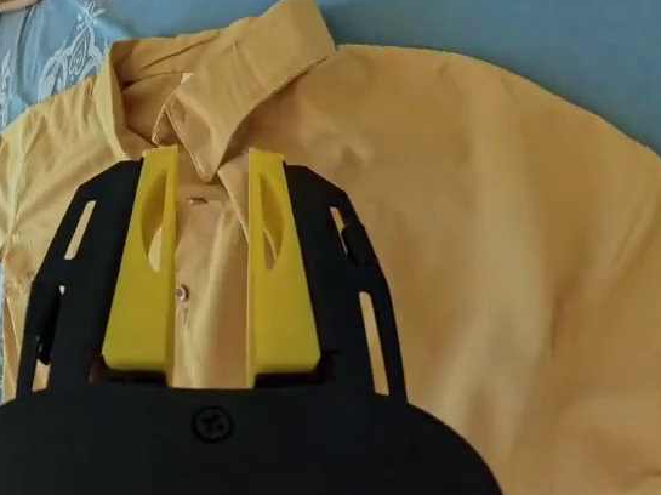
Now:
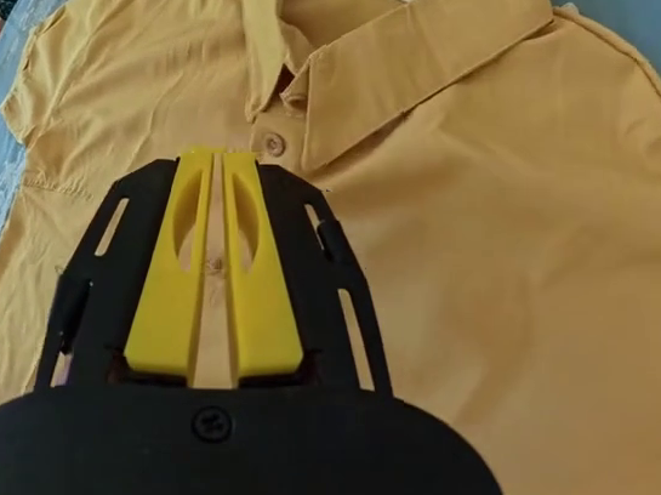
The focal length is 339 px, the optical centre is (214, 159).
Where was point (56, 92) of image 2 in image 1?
[11, 212]
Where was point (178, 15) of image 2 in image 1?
[74, 139]
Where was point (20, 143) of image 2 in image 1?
out of view
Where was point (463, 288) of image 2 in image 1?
hidden
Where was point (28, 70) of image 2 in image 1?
out of view
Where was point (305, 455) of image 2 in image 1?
on the gripper
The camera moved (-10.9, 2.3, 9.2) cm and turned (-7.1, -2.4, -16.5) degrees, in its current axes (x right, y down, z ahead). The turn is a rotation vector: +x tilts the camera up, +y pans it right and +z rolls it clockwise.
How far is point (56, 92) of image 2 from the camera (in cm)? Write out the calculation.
In image 1: (11, 212)
Lens distortion: too large to triangulate
Estimated depth ≈ 45.3 cm
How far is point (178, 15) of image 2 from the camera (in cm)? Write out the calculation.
In image 1: (74, 139)
Lens distortion: too large to triangulate
Estimated depth ≈ 33.8 cm
